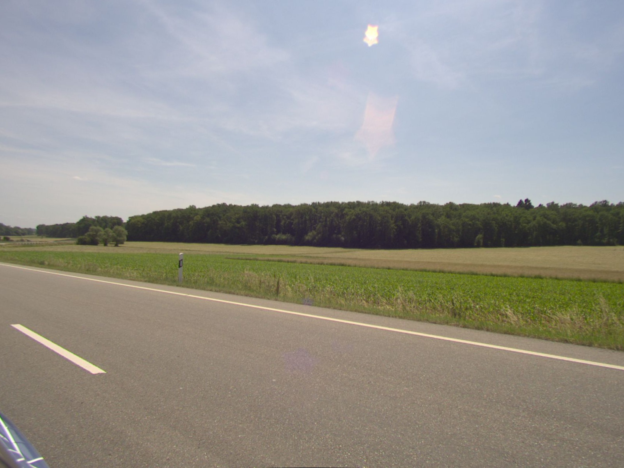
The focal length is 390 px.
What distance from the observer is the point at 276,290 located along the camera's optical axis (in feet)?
39.1

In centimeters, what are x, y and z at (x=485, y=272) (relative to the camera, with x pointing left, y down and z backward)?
(-2517, 533, -5619)

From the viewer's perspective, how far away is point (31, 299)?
32.8ft

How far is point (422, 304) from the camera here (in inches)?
695

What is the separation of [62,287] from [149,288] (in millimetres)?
3037

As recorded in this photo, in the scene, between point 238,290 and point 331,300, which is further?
point 331,300

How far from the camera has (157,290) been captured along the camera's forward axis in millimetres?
11638

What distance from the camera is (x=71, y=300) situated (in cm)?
965

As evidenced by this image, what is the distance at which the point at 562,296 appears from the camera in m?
22.6

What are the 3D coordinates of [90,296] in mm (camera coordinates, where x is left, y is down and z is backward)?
(5857, 1608, -10314)

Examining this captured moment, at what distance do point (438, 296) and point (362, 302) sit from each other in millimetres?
4113

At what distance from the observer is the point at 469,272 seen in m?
57.7

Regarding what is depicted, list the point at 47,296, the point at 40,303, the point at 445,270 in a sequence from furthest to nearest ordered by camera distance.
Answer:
the point at 445,270
the point at 47,296
the point at 40,303

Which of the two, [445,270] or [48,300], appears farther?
[445,270]

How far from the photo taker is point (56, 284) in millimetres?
13528

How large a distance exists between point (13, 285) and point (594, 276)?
57072mm

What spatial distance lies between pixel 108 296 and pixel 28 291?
129 inches

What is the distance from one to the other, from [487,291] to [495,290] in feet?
4.88

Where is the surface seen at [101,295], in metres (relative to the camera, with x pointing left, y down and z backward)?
(5.75, 1.60, -10.66)

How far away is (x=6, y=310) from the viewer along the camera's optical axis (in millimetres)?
8319

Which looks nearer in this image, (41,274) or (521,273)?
(41,274)

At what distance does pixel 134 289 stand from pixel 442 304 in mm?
11031

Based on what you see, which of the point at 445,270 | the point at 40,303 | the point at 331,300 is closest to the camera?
the point at 40,303
